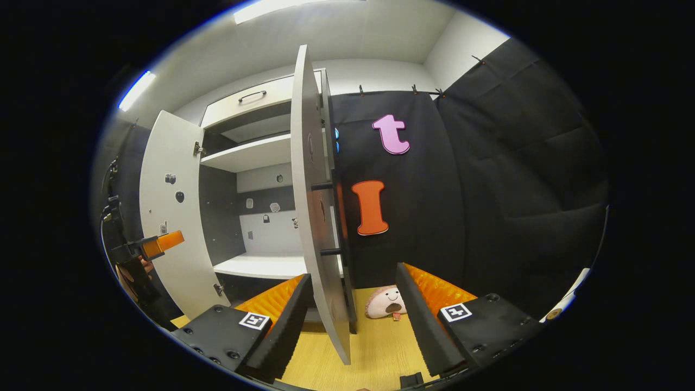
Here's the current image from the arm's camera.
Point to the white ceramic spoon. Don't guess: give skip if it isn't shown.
skip
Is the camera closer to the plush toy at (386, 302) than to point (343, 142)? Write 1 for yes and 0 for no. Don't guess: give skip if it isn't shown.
1
